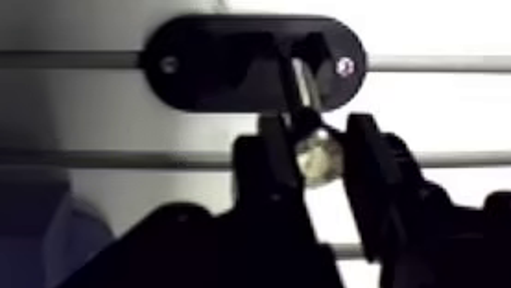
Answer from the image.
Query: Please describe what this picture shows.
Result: A dark gripper holds a small, pale metallic object near a black, rounded plate mounted across a horizontal grey rod, against a light background.
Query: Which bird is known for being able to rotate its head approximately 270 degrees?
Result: The owl.
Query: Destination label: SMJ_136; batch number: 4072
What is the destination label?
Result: The destination label is SMJ_136.
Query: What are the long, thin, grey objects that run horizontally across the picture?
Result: They appear to be rods or bars.
Query: Set the gripper width for the black holder at (218, 65): how wide is it?
Result: 4.4 cm
